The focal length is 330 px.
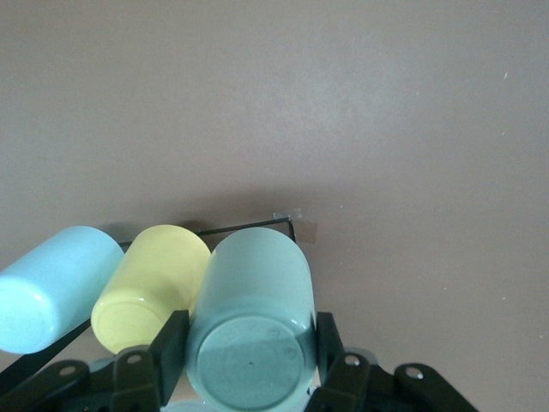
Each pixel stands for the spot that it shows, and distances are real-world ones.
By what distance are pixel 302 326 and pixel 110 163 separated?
0.307m

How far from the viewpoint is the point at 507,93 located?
0.332 meters

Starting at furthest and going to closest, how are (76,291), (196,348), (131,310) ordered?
(76,291) > (131,310) > (196,348)

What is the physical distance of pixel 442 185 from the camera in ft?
1.147

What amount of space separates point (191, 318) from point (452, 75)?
0.336 meters

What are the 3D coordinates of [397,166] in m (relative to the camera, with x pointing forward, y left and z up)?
(0.347, -0.127, 0.042)

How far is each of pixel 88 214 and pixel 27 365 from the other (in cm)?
17.7

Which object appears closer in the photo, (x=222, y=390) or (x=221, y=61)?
(x=222, y=390)

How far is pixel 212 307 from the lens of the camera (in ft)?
0.446

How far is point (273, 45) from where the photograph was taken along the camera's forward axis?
330mm

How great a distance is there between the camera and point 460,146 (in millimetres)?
342

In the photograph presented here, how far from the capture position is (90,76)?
13.36 inches

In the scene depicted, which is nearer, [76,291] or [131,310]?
[131,310]

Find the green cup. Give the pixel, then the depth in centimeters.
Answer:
[251,330], 12.9 centimeters

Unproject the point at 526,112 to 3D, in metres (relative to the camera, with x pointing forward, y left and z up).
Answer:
(0.335, -0.254, 0.096)

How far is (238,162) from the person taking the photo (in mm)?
351

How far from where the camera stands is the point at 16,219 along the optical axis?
0.368 m

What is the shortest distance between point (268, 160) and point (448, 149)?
187 mm
